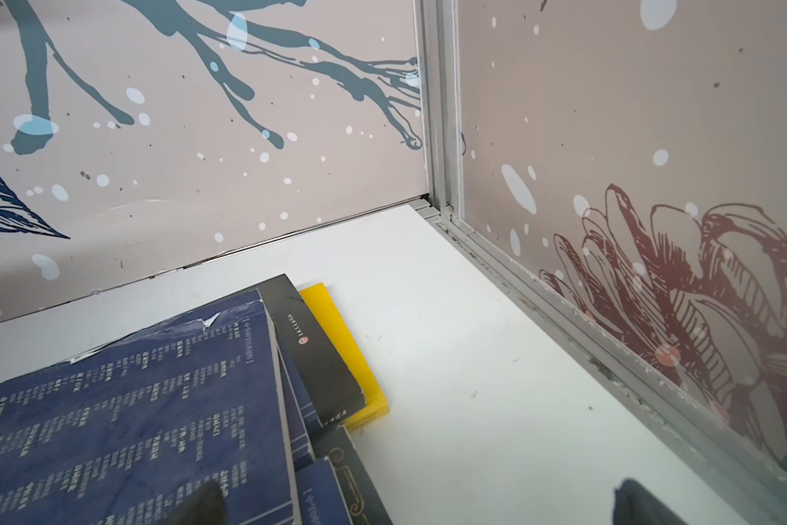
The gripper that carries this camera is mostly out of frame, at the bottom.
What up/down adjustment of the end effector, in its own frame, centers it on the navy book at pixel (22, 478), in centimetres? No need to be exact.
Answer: down by 5 centimetres
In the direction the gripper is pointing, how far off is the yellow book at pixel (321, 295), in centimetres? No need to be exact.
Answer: about 23 centimetres
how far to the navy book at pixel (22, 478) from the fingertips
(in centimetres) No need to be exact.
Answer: about 18 centimetres
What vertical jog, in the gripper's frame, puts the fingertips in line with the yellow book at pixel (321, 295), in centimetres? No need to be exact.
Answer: down by 7 centimetres
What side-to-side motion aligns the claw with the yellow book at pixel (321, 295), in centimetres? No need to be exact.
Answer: left by 9 centimetres
